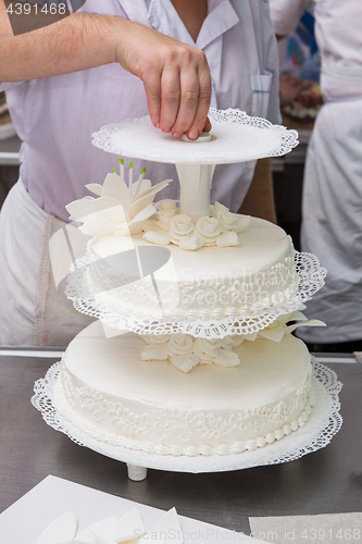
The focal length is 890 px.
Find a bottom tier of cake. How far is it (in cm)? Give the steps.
Pixel: (181, 396)
Opposite edges: (54, 392), (311, 400)
Apparent span = √((311 − 54)² + (400 − 392)²) = 257 px
Real span ≈ 32.8 cm
Distance from the camera = focal length × real span / apparent span = 890 × 32.8 / 257 = 113.6 cm
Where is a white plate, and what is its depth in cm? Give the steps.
Pixel: (216, 150)
Opposite edges: (92, 141), (297, 139)
Apparent span = √((297 − 92)² + (141 − 139)²) = 205 px
Real span ≈ 26.3 cm
Distance from the camera = focal length × real span / apparent span = 890 × 26.3 / 205 = 114.2 cm
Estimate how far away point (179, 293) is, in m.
1.089
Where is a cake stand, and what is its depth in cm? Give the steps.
Pixel: (196, 204)
Opposite edges: (209, 471), (212, 109)
Apparent span = √((212 − 209)² + (471 − 109)²) = 362 px
Real span ≈ 46.7 cm
Distance from the camera = focal length × real span / apparent span = 890 × 46.7 / 362 = 114.8 cm
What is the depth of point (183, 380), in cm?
114.9
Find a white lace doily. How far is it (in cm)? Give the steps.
Pixel: (214, 462)
Opposite edges: (55, 430), (338, 430)
Apparent span = 338 − 55 = 283 px
Real span ≈ 36.6 cm
Distance from the camera = focal length × real span / apparent span = 890 × 36.6 / 283 = 115.1 cm
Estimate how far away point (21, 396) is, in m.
1.315
